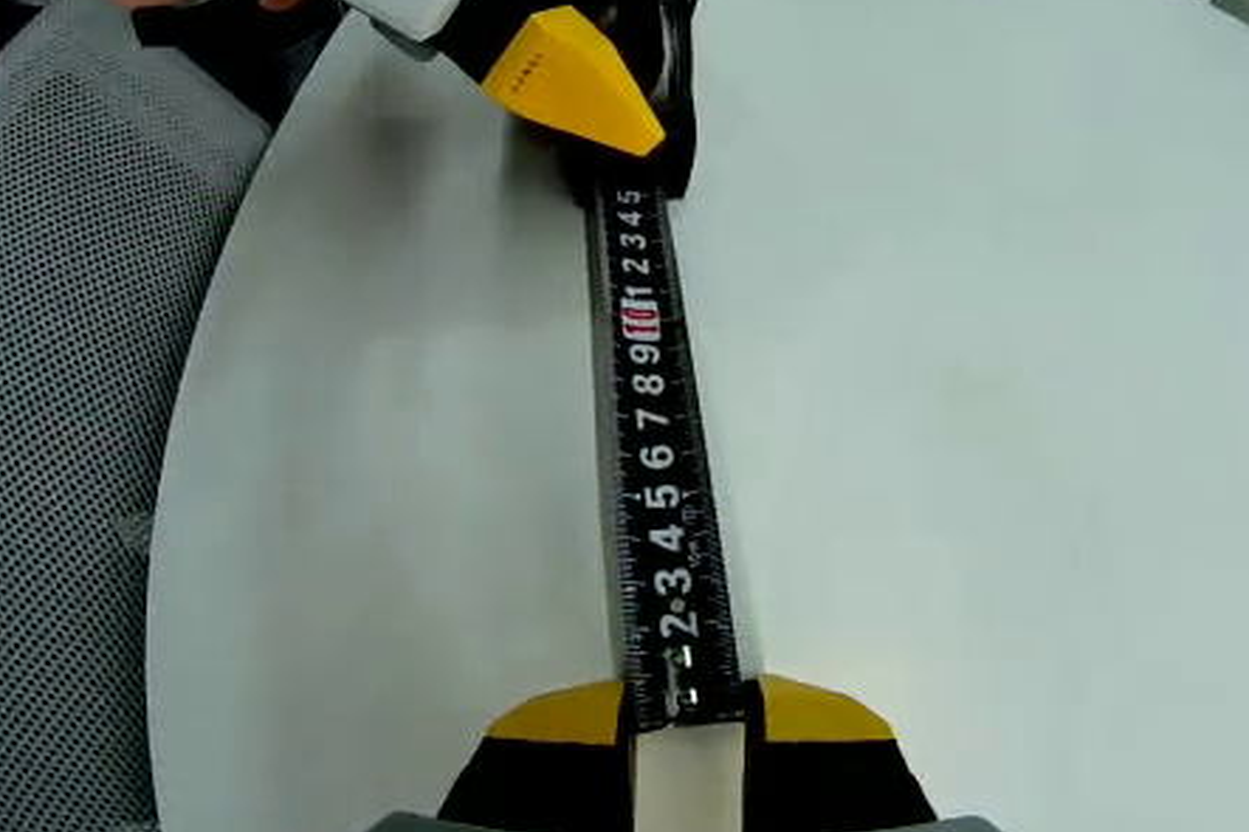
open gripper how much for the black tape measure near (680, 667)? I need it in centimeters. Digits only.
2.2
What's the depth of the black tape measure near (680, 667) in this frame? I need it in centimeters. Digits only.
10.6
